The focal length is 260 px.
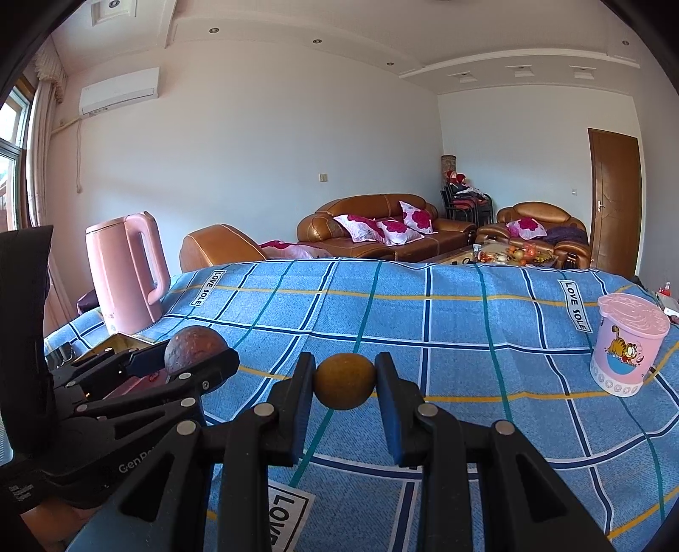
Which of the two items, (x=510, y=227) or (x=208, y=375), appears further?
(x=510, y=227)

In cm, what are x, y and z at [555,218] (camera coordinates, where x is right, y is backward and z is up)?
(278.0, -245.8, 96.1)

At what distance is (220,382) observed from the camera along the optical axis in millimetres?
132

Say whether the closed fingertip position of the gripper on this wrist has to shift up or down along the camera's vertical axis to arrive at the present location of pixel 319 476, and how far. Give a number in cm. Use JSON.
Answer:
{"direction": "down", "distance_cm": 9.4}

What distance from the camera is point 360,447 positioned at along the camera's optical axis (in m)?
0.175

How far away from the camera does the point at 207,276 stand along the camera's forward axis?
0.478 m

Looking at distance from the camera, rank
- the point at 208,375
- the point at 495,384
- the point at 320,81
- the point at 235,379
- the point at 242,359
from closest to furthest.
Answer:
1. the point at 208,375
2. the point at 495,384
3. the point at 235,379
4. the point at 242,359
5. the point at 320,81

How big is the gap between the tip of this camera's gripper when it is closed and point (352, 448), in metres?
0.094

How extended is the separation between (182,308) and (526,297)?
0.571 meters

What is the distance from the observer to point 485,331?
0.921ft

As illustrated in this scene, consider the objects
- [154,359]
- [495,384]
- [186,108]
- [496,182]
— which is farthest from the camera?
[496,182]

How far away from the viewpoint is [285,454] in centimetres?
6.1

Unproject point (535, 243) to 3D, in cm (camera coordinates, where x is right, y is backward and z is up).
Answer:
(214.0, -227.7, 54.3)

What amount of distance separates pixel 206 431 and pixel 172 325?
409 millimetres

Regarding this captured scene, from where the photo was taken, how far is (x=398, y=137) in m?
3.195

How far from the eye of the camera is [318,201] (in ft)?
8.967

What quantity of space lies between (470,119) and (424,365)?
4.674 m

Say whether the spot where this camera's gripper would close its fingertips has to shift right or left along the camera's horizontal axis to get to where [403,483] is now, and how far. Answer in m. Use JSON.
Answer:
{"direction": "right", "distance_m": 0.041}

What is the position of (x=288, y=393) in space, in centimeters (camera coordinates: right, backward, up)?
(-1.9, -8.6, -3.6)

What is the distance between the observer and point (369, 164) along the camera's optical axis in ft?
9.913

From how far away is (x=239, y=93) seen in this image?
6.101ft

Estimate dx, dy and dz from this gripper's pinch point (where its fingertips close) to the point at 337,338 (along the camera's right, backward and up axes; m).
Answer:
(-0.007, -0.181, -0.019)

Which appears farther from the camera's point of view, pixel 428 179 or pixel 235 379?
pixel 428 179

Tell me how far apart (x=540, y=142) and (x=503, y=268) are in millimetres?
4062

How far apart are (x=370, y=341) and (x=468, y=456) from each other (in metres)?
0.241

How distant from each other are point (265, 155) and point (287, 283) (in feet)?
7.762

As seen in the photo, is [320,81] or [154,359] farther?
[320,81]
